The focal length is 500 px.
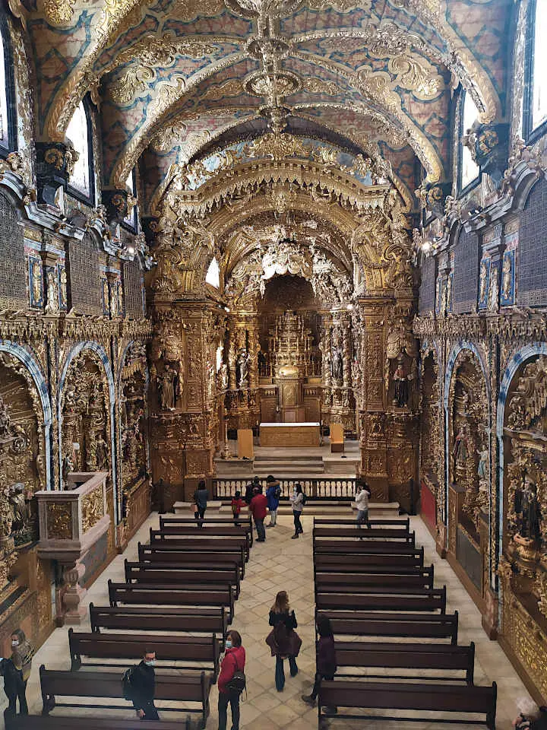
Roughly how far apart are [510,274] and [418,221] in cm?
718

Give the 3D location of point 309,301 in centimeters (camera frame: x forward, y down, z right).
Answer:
(2488, -315, 179)

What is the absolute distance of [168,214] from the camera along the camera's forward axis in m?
15.1

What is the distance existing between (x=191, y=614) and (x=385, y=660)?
11.2 ft

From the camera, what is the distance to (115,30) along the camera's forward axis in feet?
27.8

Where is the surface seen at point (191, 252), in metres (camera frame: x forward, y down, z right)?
(15.69, -3.53, -2.56)

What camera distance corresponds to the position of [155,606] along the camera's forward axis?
32.4 ft

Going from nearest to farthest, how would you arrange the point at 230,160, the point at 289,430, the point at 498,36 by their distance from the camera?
the point at 498,36 → the point at 230,160 → the point at 289,430

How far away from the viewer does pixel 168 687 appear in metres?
6.57

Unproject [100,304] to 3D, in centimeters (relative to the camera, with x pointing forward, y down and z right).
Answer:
(1158, -139, -399)

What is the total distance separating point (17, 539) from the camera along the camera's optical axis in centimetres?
816

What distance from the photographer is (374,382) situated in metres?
15.5

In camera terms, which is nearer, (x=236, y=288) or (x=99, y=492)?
(x=99, y=492)

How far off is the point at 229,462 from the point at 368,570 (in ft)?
31.1

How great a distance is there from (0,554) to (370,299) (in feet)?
37.9

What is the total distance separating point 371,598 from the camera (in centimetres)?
869

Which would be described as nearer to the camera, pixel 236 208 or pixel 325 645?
pixel 325 645

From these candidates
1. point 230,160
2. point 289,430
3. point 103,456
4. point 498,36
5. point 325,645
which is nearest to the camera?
point 325,645

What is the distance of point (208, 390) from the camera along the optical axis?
1672 cm

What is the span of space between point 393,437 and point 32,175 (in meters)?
11.7

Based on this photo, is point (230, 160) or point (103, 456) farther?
point (230, 160)

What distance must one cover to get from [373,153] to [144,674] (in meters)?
13.3

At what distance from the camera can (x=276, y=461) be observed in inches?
750
